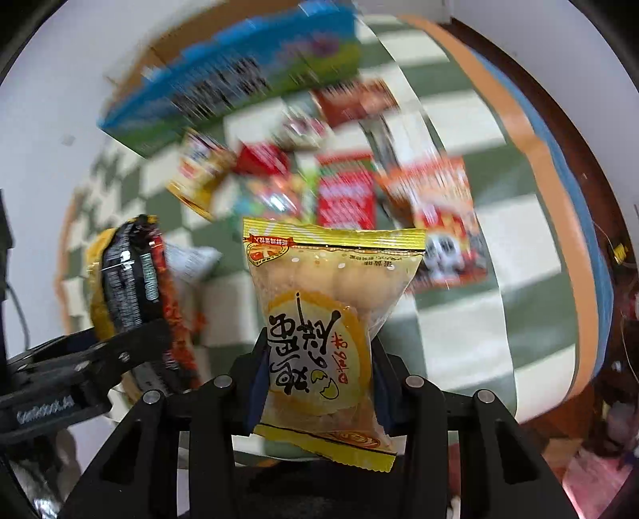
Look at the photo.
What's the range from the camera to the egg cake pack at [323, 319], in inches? 3.7
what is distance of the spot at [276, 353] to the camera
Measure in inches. 3.8
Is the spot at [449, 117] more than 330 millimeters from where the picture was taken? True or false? false
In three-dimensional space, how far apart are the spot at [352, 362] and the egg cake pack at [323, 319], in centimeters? 2.0
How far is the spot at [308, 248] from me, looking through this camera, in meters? 0.105
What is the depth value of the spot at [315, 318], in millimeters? 94
